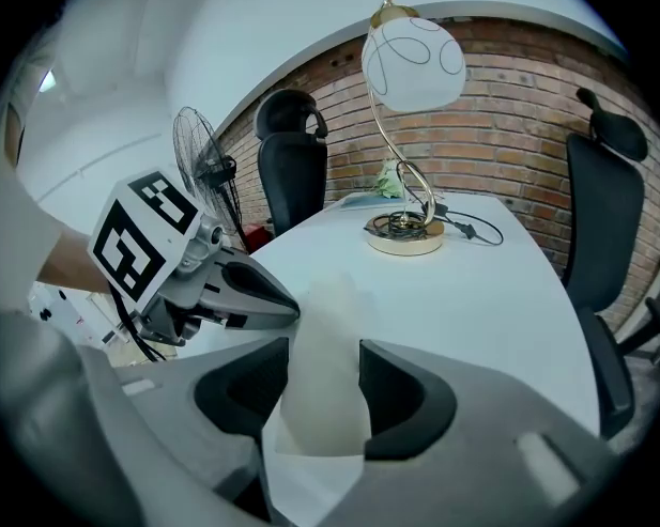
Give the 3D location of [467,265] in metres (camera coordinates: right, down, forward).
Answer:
(0.210, 0.004, 0.204)

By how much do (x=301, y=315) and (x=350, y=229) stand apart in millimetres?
259

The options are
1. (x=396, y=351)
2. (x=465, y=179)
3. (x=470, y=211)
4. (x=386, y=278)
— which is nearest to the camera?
(x=396, y=351)

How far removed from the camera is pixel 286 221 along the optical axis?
1.545ft

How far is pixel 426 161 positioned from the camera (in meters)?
0.531

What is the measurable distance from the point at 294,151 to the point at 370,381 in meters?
0.519

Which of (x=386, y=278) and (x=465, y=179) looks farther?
(x=465, y=179)

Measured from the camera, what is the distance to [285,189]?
414mm

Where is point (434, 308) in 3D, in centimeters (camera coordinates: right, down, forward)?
(12.0, 5.2, 16.4)

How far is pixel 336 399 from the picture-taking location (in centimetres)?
11.1

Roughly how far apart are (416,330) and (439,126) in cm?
71.3

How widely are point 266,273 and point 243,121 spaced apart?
4.565 feet

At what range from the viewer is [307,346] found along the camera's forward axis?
15.8 centimetres

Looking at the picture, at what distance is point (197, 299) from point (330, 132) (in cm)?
88.5

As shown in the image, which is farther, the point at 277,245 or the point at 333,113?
the point at 333,113

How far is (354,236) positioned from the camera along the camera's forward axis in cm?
35.2

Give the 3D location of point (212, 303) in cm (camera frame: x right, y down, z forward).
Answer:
(-9.2, 3.1, 10.8)

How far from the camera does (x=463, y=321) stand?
141mm

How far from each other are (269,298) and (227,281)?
44 mm

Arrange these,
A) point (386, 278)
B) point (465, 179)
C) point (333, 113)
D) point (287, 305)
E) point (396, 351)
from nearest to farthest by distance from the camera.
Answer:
point (396, 351) → point (287, 305) → point (386, 278) → point (465, 179) → point (333, 113)

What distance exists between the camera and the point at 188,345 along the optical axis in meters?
0.170

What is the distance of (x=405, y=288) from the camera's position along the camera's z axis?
0.658ft

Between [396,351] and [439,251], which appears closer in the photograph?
[396,351]
